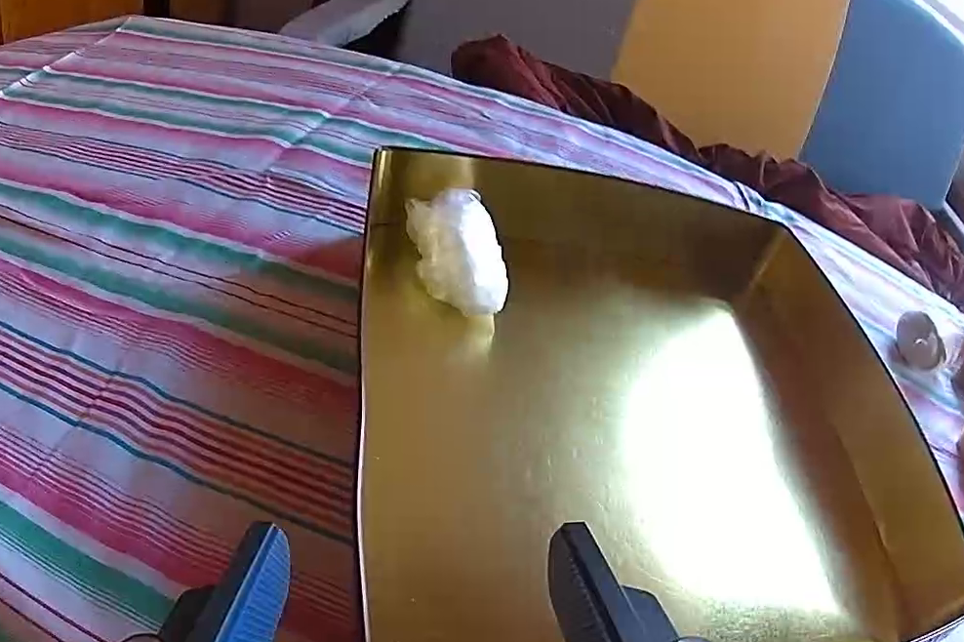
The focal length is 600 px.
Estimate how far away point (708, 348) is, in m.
0.31
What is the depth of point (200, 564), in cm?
18.7
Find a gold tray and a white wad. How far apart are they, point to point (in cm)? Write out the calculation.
Gold tray: at (861, 377), depth ≈ 26.4 cm
White wad: at (458, 264), depth ≈ 27.7 cm
Difference across the image ≈ 23.1 cm
Depth difference = 27.7 − 26.4 = 1.3 cm
Straight-line distance = √(difference across the image² + depth difference²) = √(23.1² + 1.3²) = 23.1 cm
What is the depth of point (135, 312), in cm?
26.1
